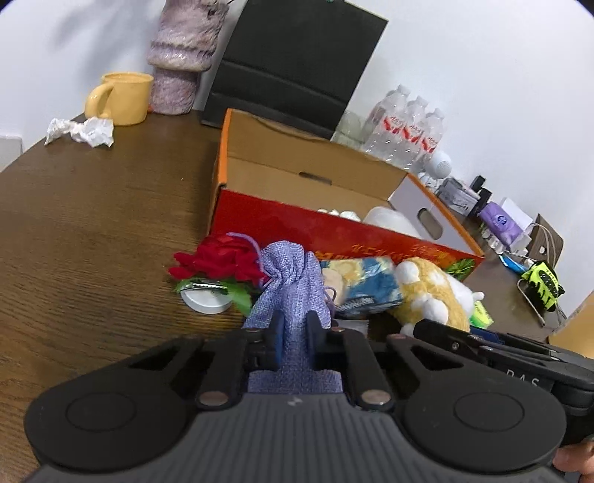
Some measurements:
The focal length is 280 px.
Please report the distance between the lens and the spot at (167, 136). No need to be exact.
37 centimeters.
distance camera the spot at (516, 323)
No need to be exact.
37 centimeters.
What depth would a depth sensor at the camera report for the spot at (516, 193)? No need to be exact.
83 centimeters.
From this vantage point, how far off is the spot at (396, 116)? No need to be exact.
57 centimeters.
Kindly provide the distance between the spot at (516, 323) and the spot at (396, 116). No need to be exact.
51 centimeters.
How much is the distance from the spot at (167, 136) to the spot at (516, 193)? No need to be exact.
118 centimeters.
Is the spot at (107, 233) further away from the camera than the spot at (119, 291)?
Yes.
